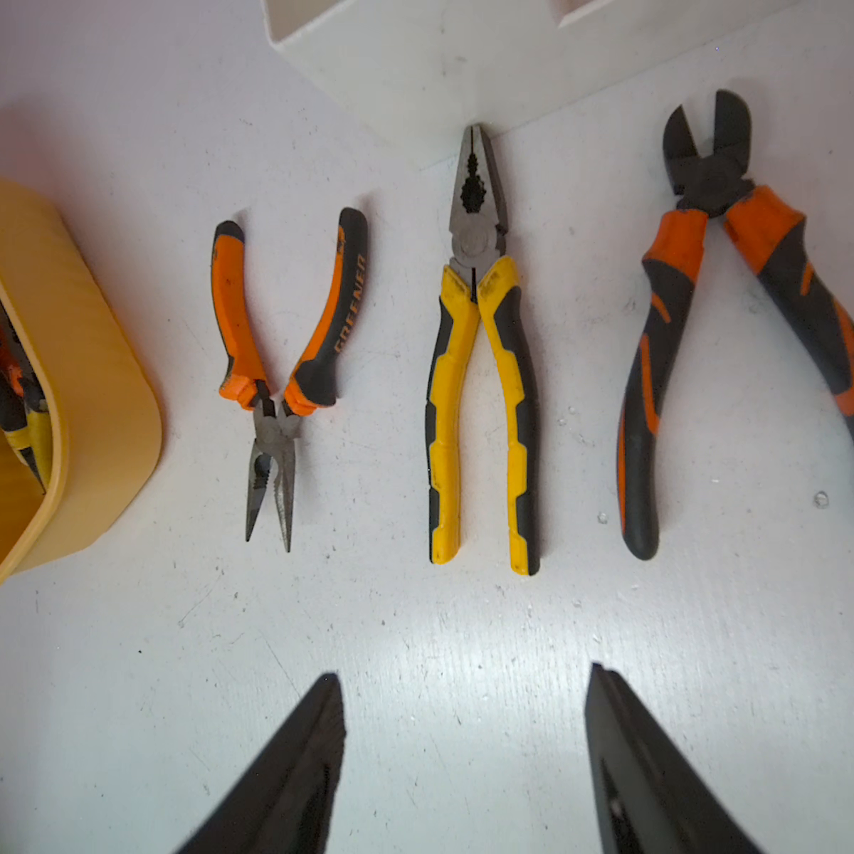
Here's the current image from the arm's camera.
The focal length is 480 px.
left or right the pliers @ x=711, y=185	Right.
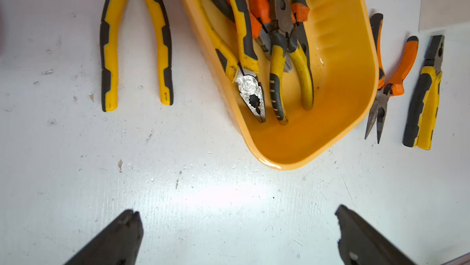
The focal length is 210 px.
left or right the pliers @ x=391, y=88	Right.
